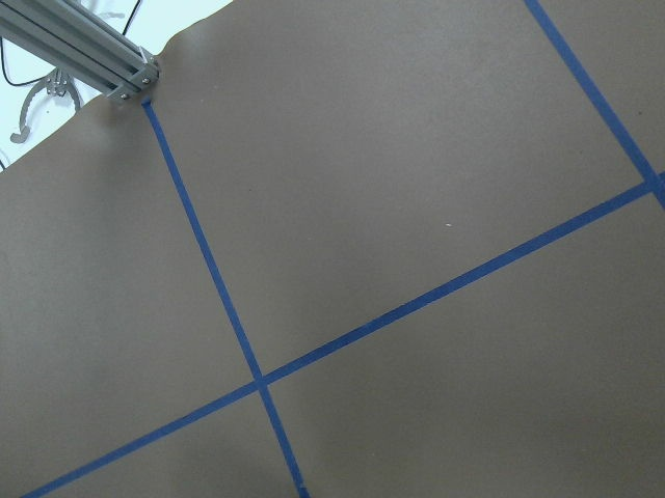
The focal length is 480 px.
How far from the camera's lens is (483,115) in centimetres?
44.6

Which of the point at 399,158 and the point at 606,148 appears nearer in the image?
the point at 606,148

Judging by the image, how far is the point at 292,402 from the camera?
0.469 m

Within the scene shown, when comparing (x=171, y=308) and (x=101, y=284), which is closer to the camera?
(x=171, y=308)

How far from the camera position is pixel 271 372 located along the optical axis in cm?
48.0

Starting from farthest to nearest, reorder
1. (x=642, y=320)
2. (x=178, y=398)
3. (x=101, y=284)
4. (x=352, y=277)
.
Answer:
1. (x=101, y=284)
2. (x=178, y=398)
3. (x=352, y=277)
4. (x=642, y=320)

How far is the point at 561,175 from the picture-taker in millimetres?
418

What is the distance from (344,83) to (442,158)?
0.433 ft

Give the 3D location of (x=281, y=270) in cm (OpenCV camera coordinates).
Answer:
(-5.3, 2.4, 49.1)

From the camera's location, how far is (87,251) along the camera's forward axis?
574mm

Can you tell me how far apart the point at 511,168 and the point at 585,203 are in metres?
0.068

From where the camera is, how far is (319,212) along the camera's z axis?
1.594 ft

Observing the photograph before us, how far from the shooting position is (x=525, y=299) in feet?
1.361

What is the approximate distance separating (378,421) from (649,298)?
251 mm

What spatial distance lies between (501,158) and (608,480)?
28.1 cm

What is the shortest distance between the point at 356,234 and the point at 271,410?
0.193 m

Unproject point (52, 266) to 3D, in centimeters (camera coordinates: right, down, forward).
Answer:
(-34.5, 2.3, 58.8)

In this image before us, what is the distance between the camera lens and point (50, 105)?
0.757m

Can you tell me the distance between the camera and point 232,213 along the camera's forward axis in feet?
1.698

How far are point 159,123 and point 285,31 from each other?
0.594 feet

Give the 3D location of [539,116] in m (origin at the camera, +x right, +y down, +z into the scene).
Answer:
(0.186, -0.117, 0.430)

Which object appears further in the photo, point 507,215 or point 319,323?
point 319,323

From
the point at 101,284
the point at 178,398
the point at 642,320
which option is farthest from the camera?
the point at 101,284
